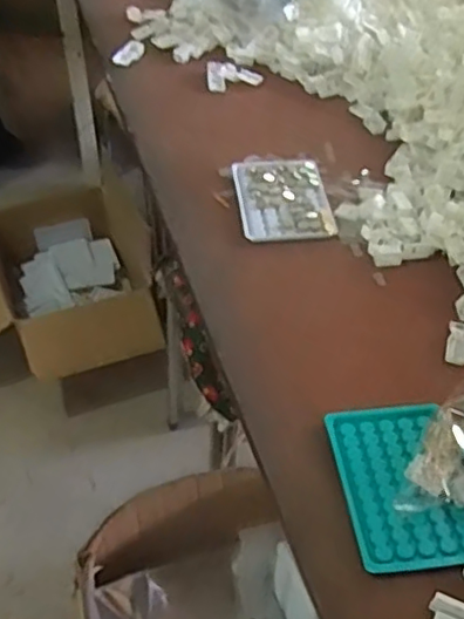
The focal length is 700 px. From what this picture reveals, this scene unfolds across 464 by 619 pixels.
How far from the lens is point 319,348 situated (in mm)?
612

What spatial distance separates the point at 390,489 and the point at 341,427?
6.2cm

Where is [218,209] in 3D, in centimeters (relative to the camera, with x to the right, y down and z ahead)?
(-1.4, -10.5, 74.5)

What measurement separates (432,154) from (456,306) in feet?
0.762

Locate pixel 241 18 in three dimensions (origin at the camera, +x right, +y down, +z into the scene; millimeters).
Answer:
(15, -409, 1014)

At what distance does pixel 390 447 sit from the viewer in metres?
0.531

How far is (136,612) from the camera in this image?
3.125 feet

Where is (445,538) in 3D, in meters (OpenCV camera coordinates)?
(0.149, 0.160, 0.477)

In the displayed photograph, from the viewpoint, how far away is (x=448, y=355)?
59.8 cm

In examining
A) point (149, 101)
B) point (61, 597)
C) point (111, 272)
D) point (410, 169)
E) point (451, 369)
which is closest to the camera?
point (451, 369)

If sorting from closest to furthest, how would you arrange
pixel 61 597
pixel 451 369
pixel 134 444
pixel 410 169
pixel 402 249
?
pixel 451 369 → pixel 402 249 → pixel 410 169 → pixel 61 597 → pixel 134 444

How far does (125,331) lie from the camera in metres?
1.426

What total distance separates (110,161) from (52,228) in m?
0.217

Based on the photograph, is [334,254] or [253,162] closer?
[334,254]

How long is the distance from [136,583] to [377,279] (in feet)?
1.961

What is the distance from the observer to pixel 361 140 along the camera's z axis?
0.855 metres

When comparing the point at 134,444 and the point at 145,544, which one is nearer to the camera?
the point at 145,544

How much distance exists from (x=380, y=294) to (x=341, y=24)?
0.482 m

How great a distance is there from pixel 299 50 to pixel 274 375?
552 millimetres

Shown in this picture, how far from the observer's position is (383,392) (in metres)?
0.572

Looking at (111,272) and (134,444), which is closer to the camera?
(134,444)

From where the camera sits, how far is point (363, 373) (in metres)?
0.587

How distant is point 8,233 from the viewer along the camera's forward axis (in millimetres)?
1690
